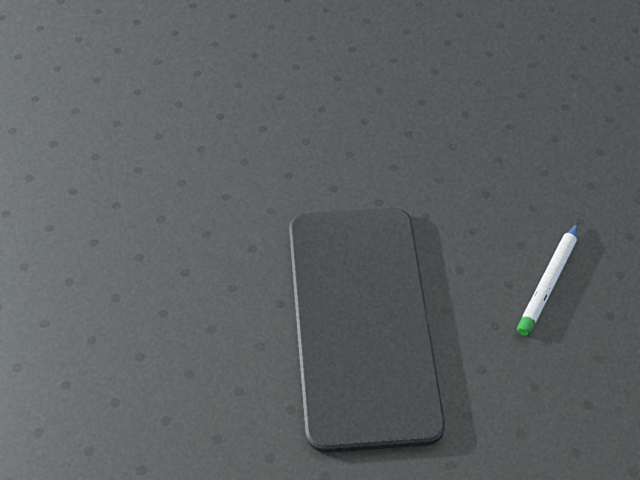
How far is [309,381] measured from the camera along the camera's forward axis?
58.3 centimetres

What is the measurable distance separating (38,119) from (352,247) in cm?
23.6

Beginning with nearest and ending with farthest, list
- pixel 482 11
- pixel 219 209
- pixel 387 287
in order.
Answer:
pixel 387 287, pixel 219 209, pixel 482 11

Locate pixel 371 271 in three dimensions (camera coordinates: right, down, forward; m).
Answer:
(0.031, 0.019, 0.626)

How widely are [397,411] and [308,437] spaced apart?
2.01 inches

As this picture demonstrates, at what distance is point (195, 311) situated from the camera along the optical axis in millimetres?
618

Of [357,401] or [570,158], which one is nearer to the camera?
[357,401]

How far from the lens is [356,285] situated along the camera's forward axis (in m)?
0.620

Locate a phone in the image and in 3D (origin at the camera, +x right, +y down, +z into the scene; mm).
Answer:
[363, 332], at (25, 53, 602)

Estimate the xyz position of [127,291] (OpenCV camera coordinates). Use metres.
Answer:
(-0.115, 0.031, 0.625)

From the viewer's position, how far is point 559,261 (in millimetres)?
632

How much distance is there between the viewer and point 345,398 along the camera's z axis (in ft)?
1.894

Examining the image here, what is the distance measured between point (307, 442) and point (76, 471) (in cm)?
12.5

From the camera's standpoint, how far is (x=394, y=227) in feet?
2.117

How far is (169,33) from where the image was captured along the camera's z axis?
2.469 ft

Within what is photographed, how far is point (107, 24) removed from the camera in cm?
75.7

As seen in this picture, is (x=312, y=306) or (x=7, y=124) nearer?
(x=312, y=306)

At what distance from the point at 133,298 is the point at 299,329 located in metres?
0.103
